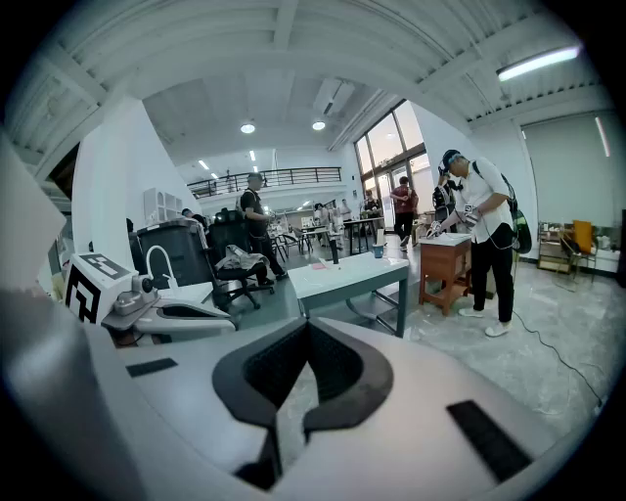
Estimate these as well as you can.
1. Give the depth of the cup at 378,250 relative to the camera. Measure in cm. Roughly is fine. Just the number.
99
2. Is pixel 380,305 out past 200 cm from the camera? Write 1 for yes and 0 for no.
0
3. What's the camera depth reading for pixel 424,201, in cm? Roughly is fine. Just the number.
372
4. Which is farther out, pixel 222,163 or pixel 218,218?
pixel 222,163
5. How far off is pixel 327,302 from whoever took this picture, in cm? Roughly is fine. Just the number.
69
